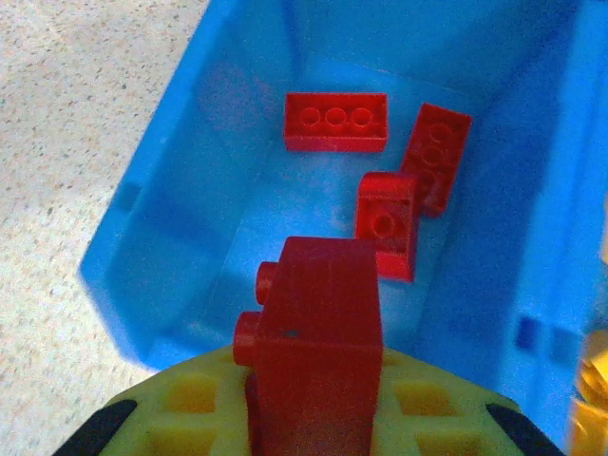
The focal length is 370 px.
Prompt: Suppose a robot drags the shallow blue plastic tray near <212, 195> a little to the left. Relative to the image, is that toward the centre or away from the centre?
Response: Away from the centre.

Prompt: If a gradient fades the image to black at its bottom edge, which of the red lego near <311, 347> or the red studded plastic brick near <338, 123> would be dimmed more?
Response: The red lego.

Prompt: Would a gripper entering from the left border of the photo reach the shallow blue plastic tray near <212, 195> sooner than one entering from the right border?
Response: Yes.

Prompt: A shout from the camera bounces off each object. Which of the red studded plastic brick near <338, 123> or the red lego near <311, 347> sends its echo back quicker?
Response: The red lego.

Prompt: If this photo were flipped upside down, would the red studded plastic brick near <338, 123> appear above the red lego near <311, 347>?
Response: No.

